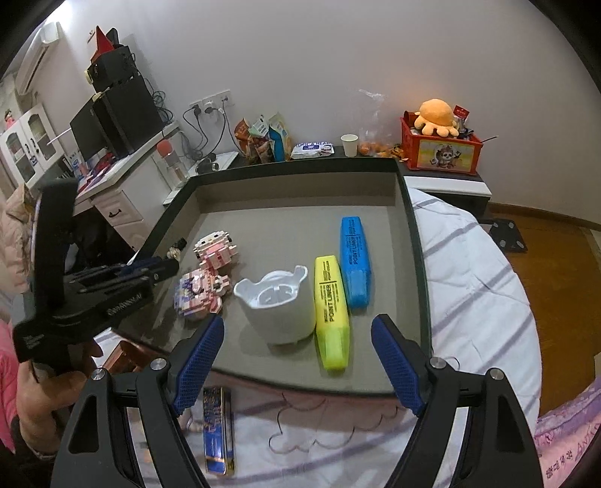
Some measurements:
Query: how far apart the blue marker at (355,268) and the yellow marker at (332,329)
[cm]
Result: 5.9 centimetres
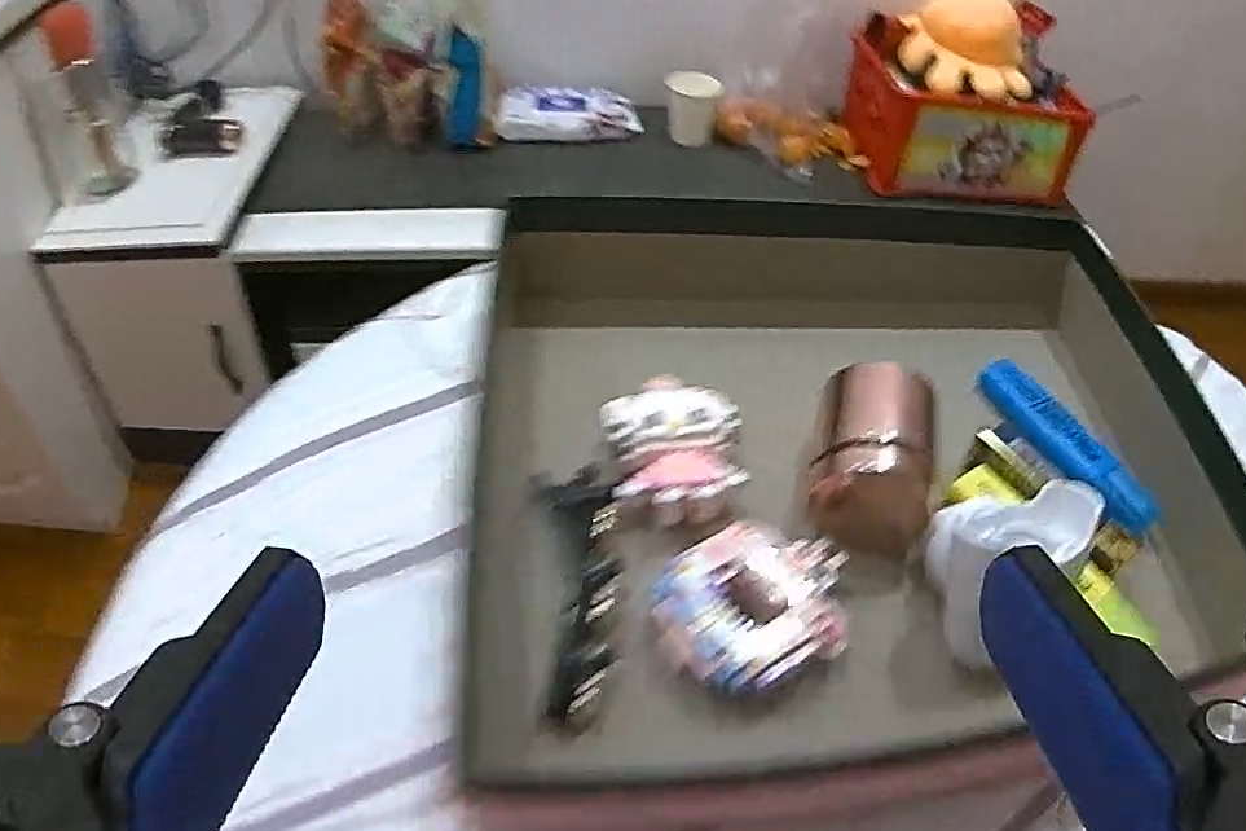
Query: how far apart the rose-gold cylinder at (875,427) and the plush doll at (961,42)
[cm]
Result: 89.5 centimetres
